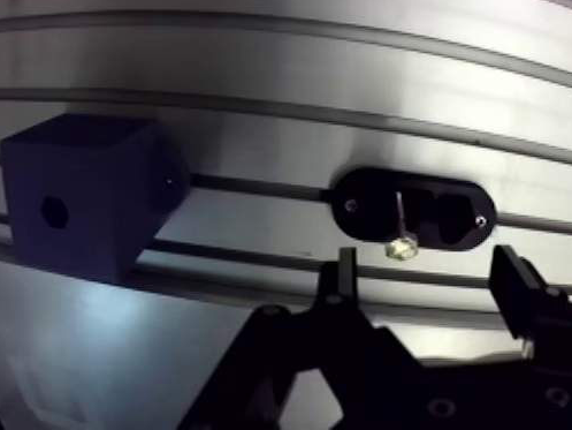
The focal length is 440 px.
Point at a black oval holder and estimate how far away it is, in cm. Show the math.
Location: (413, 212)
Edge pixels: (327, 199), (496, 220)
Apparent size = sqrt((496 - 327)^2 + (220 - 199)^2) = 170 px
True size: about 10.7 cm
Distance from the camera = focal length * true size / apparent size = 440 * 10.7 / 170 = 27.7 cm
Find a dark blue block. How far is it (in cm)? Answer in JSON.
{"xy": [79, 204], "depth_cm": 19.6}
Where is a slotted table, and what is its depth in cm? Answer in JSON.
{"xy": [322, 67], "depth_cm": 24.0}
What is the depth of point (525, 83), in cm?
24.5
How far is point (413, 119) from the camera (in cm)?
25.4
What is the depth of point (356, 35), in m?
0.239
